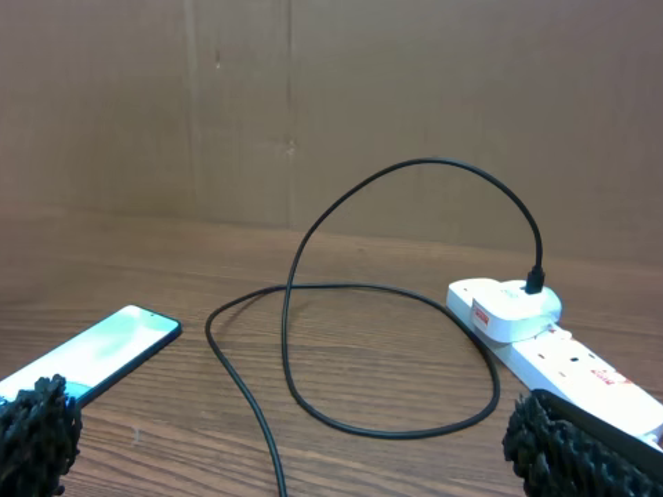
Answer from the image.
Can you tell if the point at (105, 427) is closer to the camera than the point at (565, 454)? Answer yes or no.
no
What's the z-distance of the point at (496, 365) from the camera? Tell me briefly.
About 396 mm.
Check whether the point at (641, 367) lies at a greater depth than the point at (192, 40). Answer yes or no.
no
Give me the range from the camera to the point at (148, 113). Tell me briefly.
That's 627 mm.
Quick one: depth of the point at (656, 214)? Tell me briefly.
Roughly 566 mm.
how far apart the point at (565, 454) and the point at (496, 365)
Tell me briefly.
My estimate is 335 mm.
